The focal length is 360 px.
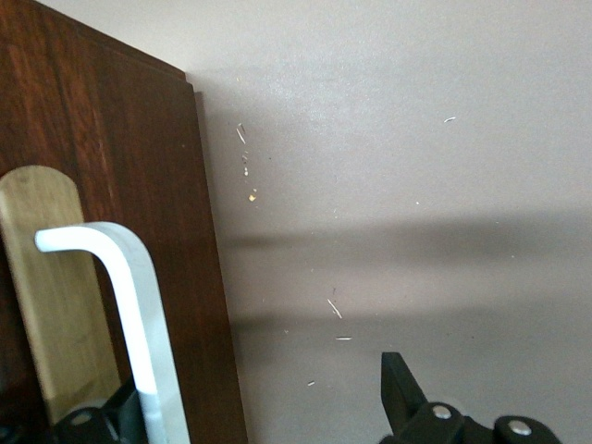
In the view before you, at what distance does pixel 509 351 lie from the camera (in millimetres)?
243

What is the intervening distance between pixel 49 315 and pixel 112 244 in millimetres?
36

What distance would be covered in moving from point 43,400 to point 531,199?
26.3 centimetres

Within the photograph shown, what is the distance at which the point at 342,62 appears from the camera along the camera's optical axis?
9.11 inches

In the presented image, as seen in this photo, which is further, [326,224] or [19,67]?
[326,224]

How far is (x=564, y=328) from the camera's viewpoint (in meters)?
0.232

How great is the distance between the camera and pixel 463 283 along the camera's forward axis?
0.241 m

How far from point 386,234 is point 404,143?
6.2 centimetres

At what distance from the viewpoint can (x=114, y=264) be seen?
11.2cm

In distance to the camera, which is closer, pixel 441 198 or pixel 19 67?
pixel 19 67

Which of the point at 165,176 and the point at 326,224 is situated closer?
the point at 165,176

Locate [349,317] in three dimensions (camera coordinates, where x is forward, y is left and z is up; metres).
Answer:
(0.265, -0.037, -0.068)

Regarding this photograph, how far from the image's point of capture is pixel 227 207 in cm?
27.0

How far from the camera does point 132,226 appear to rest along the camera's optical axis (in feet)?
0.581

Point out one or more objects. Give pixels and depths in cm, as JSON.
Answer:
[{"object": "handle", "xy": [139, 314], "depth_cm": 11.2}]

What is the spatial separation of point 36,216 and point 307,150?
0.545 feet

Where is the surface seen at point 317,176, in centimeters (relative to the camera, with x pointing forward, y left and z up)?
(25.0, -1.3, 3.5)

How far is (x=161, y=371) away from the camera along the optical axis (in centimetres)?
12.0
